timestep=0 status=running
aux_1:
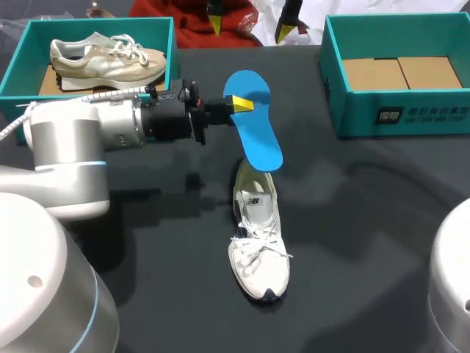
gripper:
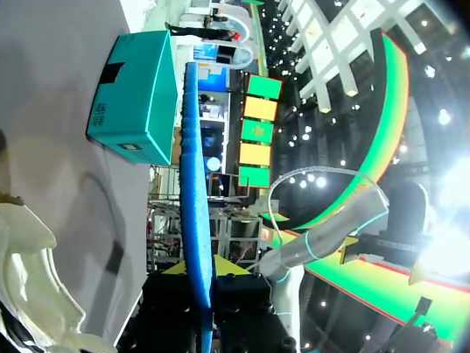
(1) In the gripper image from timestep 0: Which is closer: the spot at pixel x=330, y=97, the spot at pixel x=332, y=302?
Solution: Closer: the spot at pixel x=332, y=302
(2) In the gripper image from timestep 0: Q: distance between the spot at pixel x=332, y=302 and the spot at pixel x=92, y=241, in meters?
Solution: That's roughly 6.35 m.
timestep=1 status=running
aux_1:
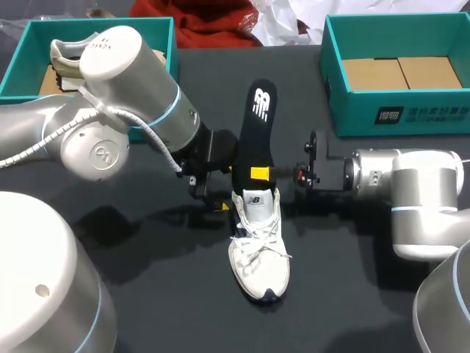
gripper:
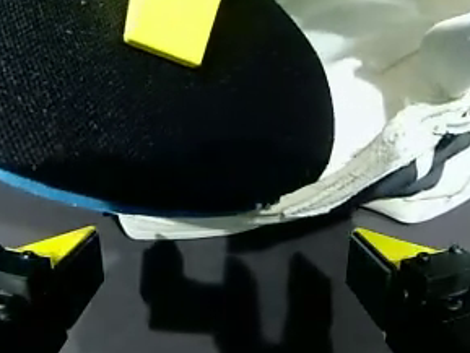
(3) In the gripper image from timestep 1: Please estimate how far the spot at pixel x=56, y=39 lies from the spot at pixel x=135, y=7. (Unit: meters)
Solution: The distance is about 0.02 m.
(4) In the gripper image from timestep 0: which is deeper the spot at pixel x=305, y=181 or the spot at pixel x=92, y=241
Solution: The spot at pixel x=305, y=181, I'd say.
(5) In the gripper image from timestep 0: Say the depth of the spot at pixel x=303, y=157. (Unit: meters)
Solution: Maybe 6.60 m.
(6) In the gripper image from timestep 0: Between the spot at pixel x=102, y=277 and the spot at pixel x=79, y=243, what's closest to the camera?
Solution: The spot at pixel x=79, y=243, it seems.
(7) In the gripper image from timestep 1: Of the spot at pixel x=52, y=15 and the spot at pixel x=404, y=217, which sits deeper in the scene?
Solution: The farther one is the spot at pixel x=404, y=217.
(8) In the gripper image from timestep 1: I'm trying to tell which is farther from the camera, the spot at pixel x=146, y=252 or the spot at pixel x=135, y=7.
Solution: The spot at pixel x=146, y=252 is farther.
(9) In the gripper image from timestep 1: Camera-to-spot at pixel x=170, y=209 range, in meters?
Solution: 0.08 m from the camera.
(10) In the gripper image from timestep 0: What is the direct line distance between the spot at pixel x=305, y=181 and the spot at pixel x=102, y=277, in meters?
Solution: Best guess: 6.47 m.
